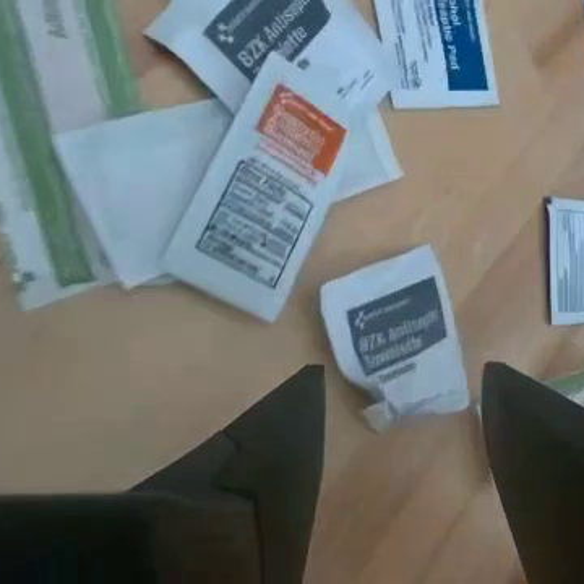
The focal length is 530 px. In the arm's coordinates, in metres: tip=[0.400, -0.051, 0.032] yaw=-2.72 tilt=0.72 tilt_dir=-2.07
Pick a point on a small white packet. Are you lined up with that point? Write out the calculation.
Small white packet: at (396, 344)
Spot straight below the gripper: (311, 369)
Error right in the image ≈ 0.026 m
Error up in the image ≈ 0.006 m
Image right, in the arm's axes = (cos(yaw), sin(yaw)) = (cos(-2.72), sin(-2.72)) = (-0.912, -0.409)
Image up, in the arm's axes = (-sin(yaw), cos(yaw)) = (0.409, -0.912)
Move = error right × image right + error up × image up = 0.026 × (-0.912, -0.409) + 0.006 × (0.409, -0.912) = (-0.021, -0.016) m
Target = tip + move = (0.400, -0.051) + (-0.021, -0.016) = (0.379, -0.067) m
Distance to move = √((-0.021)² + (-0.016)²) = 0.026 m
Lined up (within 0.02 m)? 0.026 ≥ 0.02, so no
